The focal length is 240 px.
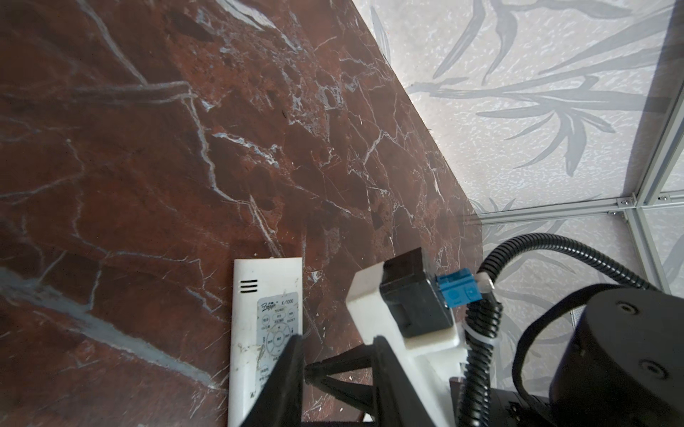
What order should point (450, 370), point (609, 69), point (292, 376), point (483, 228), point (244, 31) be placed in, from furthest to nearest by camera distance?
point (483, 228) > point (609, 69) > point (244, 31) > point (450, 370) > point (292, 376)

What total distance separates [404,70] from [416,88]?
0.05 m

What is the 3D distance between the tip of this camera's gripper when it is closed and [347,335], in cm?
17.2

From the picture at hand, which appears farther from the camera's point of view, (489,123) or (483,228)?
(483,228)

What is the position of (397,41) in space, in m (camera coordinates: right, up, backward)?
(0.099, 0.282, -0.424)

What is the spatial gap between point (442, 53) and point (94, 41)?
471mm

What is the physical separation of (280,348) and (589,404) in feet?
0.54

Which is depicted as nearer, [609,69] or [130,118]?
[130,118]

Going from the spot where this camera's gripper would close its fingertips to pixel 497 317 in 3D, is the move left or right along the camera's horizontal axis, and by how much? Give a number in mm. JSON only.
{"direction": "right", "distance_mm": 76}

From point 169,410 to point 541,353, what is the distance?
89.4 centimetres

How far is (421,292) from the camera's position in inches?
4.32

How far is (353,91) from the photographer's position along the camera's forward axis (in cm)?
31.8

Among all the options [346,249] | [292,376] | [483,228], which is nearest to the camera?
[292,376]

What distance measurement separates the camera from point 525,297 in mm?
744

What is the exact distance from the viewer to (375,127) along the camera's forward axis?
350 millimetres

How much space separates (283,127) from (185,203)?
10.6cm

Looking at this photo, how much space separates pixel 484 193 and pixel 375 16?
0.61 metres

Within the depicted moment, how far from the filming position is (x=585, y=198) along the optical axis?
71.4cm

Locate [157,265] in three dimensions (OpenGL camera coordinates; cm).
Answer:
(-10.5, -2.9, -13.7)

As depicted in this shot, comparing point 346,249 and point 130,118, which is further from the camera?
point 346,249

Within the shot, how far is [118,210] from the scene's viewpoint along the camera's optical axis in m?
0.13

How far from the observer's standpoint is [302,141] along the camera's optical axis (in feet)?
0.78

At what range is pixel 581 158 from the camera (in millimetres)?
589

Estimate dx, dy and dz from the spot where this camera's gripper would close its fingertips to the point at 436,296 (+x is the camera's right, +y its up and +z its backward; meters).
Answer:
(0.044, 0.015, -0.015)

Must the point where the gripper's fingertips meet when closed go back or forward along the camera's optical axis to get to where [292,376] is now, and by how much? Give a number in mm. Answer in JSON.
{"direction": "back", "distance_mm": 23}

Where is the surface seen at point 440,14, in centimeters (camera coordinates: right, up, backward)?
(15.7, 29.3, -38.0)

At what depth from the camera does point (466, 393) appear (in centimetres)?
11.4
